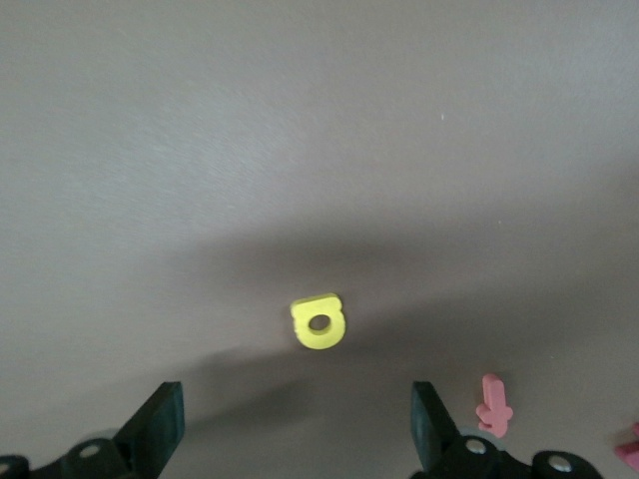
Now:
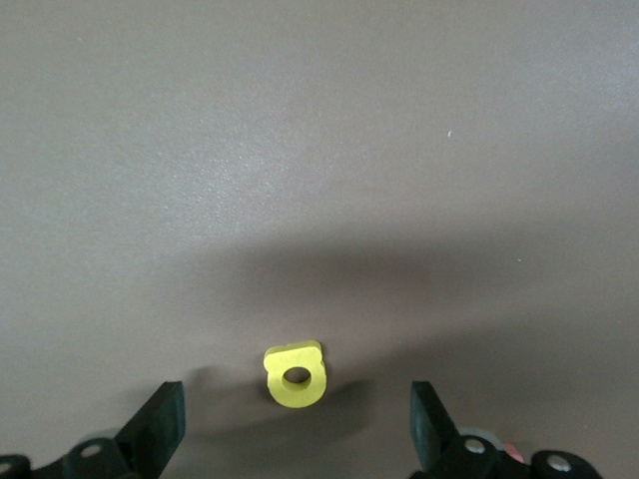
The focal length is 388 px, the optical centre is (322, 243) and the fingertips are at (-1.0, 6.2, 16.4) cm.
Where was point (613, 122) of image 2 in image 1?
[573, 107]
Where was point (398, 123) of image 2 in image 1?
[400, 107]
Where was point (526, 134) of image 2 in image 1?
[505, 116]
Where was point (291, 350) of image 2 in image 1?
[314, 301]
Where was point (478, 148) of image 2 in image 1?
[466, 128]
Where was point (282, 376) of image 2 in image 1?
[308, 322]
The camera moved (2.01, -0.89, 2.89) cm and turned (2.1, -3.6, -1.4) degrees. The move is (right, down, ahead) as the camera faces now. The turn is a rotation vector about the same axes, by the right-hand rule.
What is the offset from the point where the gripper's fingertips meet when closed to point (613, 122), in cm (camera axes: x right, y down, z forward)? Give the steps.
Same point in image 1: (573, 107)
Lens distortion: small
Corrected for the turn = (573, 107) rotated by (-2.1, 3.6, 1.4) degrees = (609, 124)
Shift in x = 609 - 613 = -4 px, too small to triangulate
Depth by eye ≈ 16.3 cm
Right of the camera ≈ 12.4 cm
Down from the camera ≈ -5.2 cm
Offset = (right, down, depth) - fingertips = (12.4, -5.2, 16.3) - (-1.0, 6.2, 16.4) = (13.4, -11.4, -0.1) cm
Between the fingers? no
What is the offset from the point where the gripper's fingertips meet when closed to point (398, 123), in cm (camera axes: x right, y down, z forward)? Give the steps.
Same point in image 1: (400, 107)
Lens distortion: small
Corrected for the turn = (400, 107) rotated by (-2.1, 3.6, 1.4) degrees = (428, 123)
Shift in x = 428 - 398 = 30 px
Pixels from centre = 428 - 322 = 106 px
Depth = (focal length × move right - pixels from centre × move ahead) / shift = (388 × 2.01 - 106 × 2.89) / 30 = (779.88 - 306.34) / 30 = 473.54 / 30 = 15.8 cm
Right of the camera = (x - centre x) × depth / focal length = (398 - 322) × 15.8 / 388 = 3.1 cm
Down from the camera = (y - centre y) × depth / focal length = (123 - 243) × 15.8 / 388 = -4.9 cm
Offset = (right, down, depth) - fingertips = (3.1, -4.9, 15.8) - (-1.0, 6.2, 16.4) = (4.1, -11.1, -0.6) cm
Between the fingers? no
